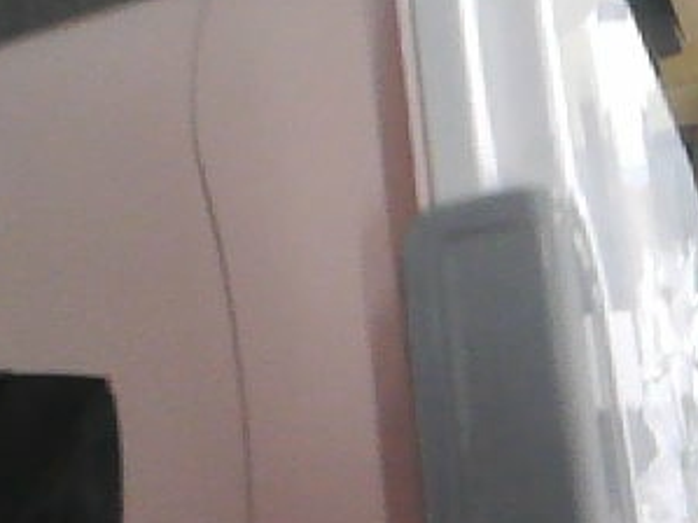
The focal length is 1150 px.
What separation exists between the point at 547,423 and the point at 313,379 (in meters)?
0.034

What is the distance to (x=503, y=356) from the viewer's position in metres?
0.122

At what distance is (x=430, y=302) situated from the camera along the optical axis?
0.125m

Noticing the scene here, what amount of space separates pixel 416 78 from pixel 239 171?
3.5 centimetres

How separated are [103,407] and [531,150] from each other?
0.056m

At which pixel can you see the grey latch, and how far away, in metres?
(507, 458), 0.119 metres

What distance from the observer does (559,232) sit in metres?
0.126

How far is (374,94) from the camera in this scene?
14.9cm

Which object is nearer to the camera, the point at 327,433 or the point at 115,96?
the point at 327,433

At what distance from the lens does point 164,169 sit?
17.1 cm

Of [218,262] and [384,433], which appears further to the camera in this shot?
[218,262]

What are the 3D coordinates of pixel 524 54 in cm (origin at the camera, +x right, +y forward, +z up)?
(2.2, 14.2, 2.6)

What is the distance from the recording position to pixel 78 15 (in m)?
0.338

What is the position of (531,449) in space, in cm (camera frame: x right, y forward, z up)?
(1.9, 11.9, -1.9)

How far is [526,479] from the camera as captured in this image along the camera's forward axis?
118 millimetres

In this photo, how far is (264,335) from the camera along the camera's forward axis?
152mm

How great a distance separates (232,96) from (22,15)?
0.161 meters
